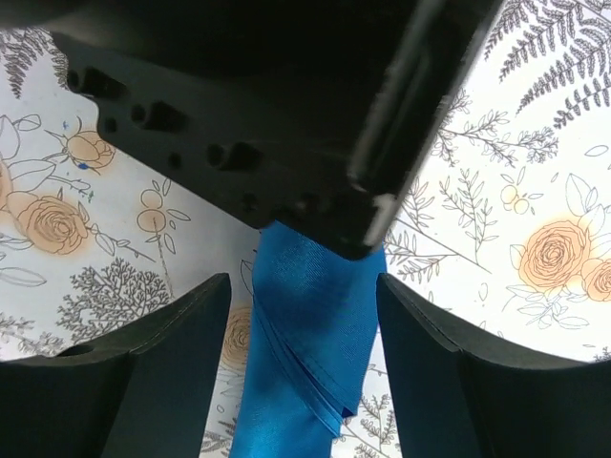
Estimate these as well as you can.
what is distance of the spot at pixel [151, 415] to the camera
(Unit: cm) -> Roughly 7.6 centimetres.
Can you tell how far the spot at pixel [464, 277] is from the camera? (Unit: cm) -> Roughly 20.1 centimetres.
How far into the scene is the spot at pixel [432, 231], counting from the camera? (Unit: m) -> Roughly 0.191 metres.
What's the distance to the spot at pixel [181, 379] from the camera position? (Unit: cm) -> Roughly 9.3 centimetres.
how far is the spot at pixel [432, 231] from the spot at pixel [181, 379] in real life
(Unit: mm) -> Roughly 142 millimetres.
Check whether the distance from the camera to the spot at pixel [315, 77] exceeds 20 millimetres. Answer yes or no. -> Yes.
